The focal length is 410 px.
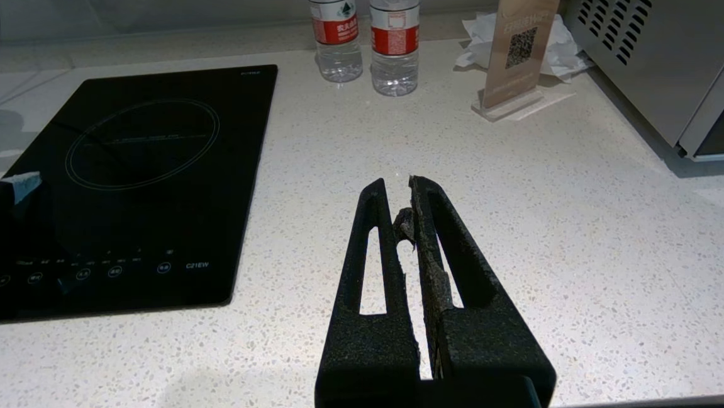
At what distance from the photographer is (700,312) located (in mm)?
327

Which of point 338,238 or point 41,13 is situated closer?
point 338,238

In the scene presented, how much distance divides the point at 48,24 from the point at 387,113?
0.575 metres

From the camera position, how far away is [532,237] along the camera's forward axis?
15.41 inches

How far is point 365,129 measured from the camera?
0.526 meters

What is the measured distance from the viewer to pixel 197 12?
65.6 centimetres

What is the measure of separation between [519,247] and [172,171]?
39.8 cm

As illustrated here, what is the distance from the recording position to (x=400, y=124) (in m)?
0.528

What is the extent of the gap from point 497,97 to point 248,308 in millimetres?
395

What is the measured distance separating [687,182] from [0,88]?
985 mm

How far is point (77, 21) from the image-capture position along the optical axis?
2.162ft

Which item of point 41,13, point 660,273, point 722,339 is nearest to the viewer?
point 722,339

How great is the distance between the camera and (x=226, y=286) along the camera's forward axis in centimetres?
37.1

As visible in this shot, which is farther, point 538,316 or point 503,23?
point 503,23

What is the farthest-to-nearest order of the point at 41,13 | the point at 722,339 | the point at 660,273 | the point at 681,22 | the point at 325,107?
the point at 41,13 > the point at 325,107 > the point at 681,22 > the point at 660,273 > the point at 722,339

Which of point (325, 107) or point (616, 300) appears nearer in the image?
point (616, 300)

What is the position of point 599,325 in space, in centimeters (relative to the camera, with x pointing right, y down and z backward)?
(19.5, 10.0, -32.5)

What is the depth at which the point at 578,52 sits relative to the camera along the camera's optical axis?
591 millimetres

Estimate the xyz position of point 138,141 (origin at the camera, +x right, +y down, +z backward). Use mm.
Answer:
(-290, -81, -533)

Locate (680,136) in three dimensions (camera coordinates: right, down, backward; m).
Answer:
(0.347, -0.074, -0.426)

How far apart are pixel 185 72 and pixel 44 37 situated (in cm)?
25.1

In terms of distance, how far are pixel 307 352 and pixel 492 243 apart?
198mm

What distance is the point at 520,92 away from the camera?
1.778 ft
